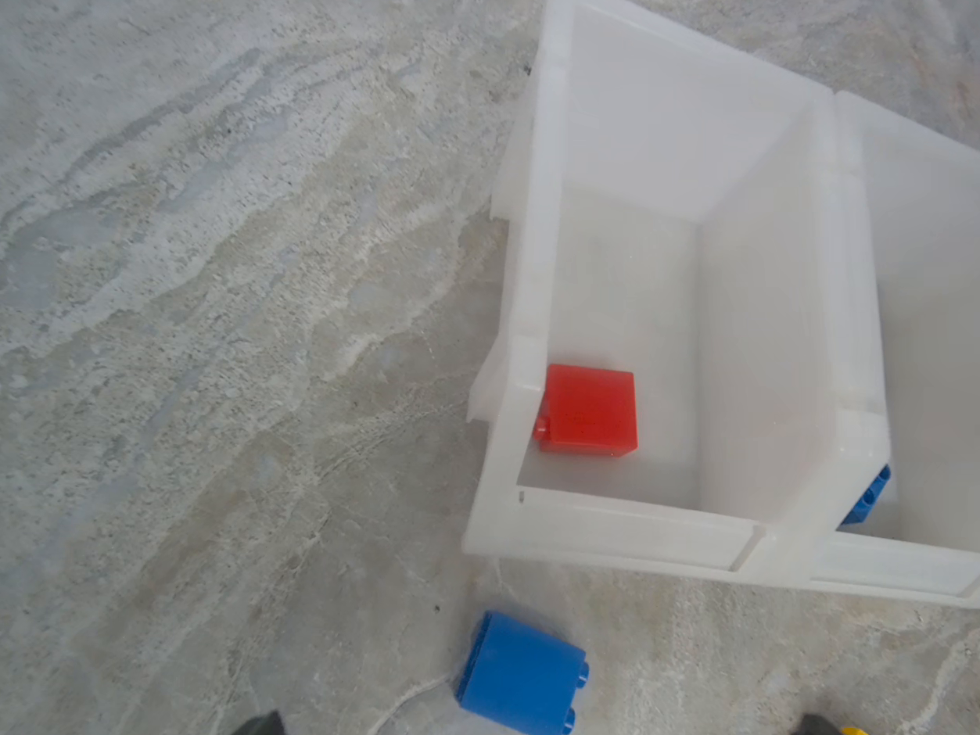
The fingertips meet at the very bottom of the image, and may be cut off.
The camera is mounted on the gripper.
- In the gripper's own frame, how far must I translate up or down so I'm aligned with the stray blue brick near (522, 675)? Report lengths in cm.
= down 6.5
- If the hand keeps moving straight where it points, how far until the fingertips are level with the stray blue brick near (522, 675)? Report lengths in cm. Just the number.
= 6.6
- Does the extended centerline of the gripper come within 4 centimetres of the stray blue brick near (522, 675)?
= no
